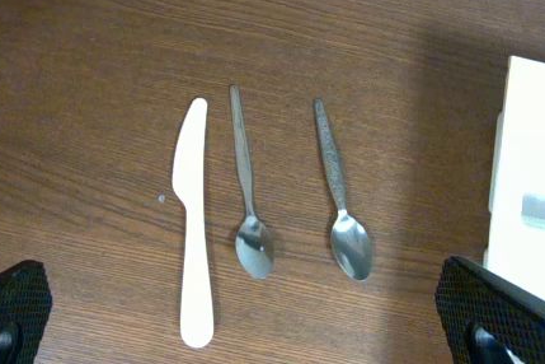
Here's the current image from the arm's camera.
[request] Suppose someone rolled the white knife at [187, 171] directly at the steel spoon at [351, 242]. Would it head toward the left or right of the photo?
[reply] right
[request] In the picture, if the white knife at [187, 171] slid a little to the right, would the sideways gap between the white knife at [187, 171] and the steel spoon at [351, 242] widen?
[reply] no
